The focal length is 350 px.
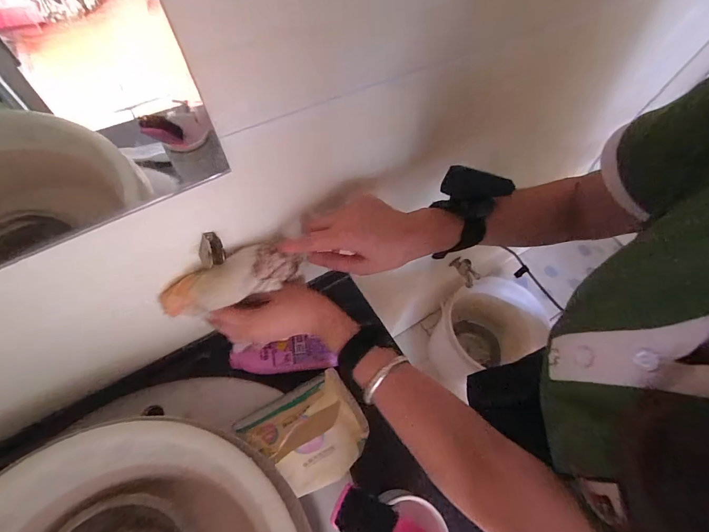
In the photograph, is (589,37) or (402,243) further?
(589,37)

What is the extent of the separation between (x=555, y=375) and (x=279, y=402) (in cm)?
35.2

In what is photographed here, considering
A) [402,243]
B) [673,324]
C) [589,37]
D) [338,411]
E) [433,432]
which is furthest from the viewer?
[589,37]

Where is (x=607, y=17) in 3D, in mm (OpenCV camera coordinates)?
(324, -319, 453)

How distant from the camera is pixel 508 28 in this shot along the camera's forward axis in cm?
46.8

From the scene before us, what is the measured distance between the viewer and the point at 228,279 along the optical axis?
35.4 centimetres

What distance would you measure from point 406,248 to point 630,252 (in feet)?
0.583

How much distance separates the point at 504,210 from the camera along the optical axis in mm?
395

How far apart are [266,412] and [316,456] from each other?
3.77 inches

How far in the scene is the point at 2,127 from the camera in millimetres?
514

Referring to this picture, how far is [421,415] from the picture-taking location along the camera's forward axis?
12.77 inches

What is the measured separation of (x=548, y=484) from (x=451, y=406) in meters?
0.099

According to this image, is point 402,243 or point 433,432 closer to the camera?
point 433,432

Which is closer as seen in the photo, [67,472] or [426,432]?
[426,432]

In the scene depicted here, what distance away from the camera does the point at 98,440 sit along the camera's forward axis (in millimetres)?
362

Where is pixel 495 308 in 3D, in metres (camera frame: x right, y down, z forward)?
(0.520, 0.159, 1.306)

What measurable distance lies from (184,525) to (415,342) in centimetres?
106.2

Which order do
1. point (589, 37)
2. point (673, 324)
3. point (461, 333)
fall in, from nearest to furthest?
point (673, 324) → point (589, 37) → point (461, 333)

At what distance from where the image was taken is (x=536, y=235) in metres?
0.398

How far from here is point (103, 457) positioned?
369mm

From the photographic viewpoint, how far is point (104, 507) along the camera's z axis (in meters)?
0.381

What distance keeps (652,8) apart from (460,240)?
0.408m

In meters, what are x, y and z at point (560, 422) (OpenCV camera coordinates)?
(0.145, 0.110, 0.248)
